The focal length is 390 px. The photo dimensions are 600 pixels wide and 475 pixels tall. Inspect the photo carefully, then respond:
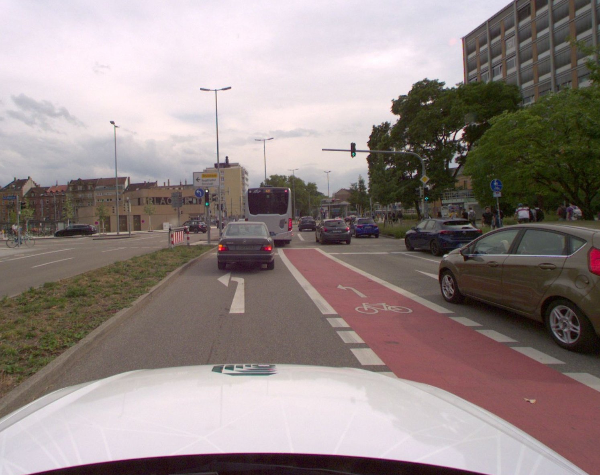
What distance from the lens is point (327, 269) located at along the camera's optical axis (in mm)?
11723

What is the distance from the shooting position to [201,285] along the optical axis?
8.74 m

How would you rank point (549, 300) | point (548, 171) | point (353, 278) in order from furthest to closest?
1. point (548, 171)
2. point (353, 278)
3. point (549, 300)

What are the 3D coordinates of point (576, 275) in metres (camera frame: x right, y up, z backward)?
(2.99, -0.40, -4.91)

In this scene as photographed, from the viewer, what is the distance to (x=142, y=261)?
481 inches

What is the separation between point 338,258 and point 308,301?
7.95m

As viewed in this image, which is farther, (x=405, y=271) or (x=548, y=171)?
(x=548, y=171)

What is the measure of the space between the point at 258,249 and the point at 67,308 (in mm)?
5429

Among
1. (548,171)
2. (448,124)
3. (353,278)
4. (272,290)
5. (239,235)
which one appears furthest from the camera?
(448,124)

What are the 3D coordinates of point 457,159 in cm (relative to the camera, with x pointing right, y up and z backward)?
(2318, 1189, -6334)

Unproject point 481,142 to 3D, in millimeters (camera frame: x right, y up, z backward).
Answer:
(10207, 5489, -24296)

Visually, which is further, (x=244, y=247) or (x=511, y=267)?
(x=244, y=247)

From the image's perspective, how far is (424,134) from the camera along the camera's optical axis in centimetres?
5337

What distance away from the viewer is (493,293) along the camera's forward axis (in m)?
6.22

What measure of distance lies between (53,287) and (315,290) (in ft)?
17.8

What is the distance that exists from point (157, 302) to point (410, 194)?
5282cm

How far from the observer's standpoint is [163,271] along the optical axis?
32.2ft

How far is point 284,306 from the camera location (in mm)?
6856

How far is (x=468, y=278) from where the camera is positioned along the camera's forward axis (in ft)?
22.7

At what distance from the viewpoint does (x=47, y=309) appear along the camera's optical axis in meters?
5.69

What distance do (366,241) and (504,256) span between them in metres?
18.9

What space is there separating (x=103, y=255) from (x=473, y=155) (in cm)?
2277
